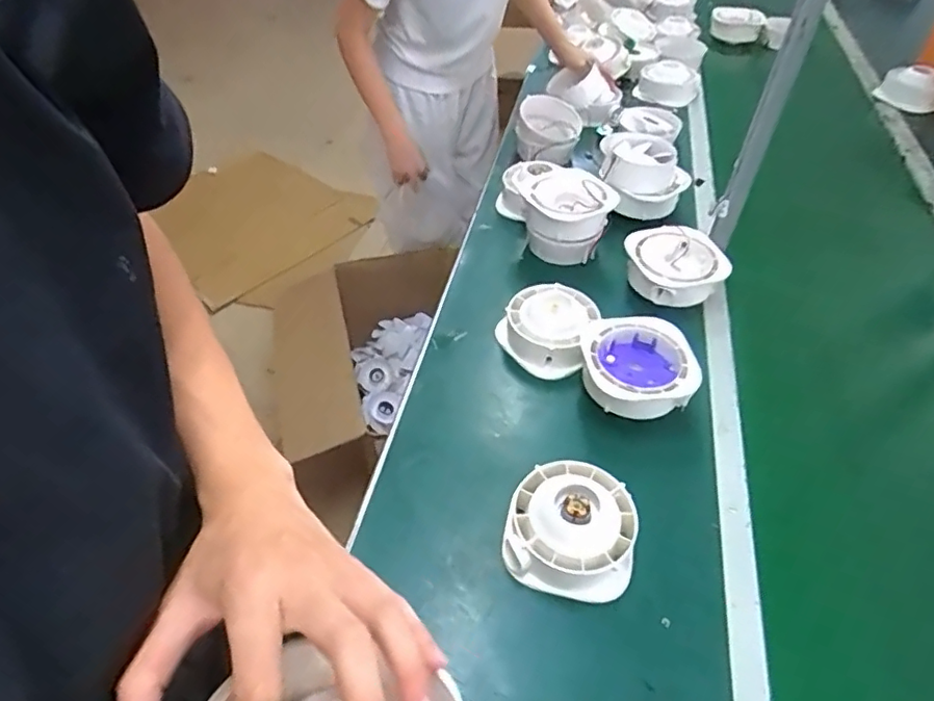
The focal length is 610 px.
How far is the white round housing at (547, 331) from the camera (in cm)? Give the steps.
Edges: (562, 284), (528, 373)
Actual span ≈ 13.8 cm
Span in pixels = √((562 - 528)² + (373 - 284)²) = 95 px
Depth = focal length · actual span / span in pixels = 610 · 13.8 / 95 = 88.6 cm
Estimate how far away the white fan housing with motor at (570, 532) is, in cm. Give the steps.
Edges: (569, 460), (569, 599)
Actual span ≈ 15.0 cm
Span in pixels = 599 - 460 = 139 px
Depth = focal length · actual span / span in pixels = 610 · 15.0 / 139 = 65.8 cm
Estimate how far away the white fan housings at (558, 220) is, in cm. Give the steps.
Edges: (496, 201), (619, 201)
Actual span ≈ 21.2 cm
Span in pixels = 619 - 496 = 123 px
Depth = focal length · actual span / span in pixels = 610 · 21.2 / 123 = 105.1 cm
